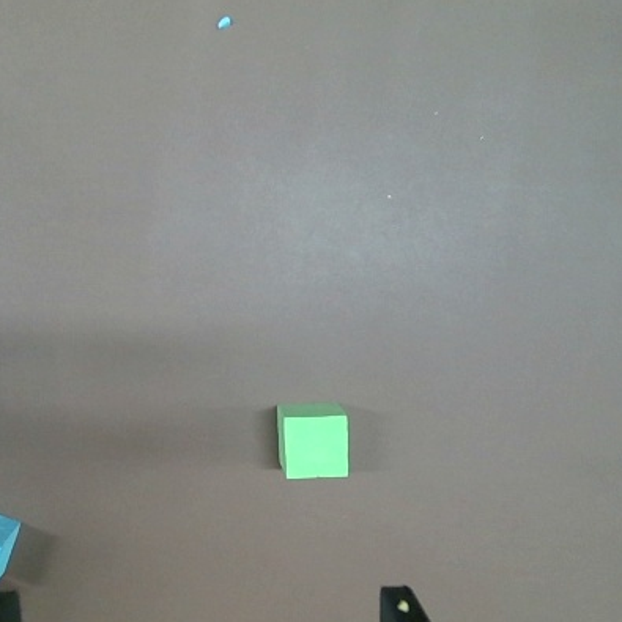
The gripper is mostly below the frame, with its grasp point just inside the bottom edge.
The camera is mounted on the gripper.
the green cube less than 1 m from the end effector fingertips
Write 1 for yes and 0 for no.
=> 1
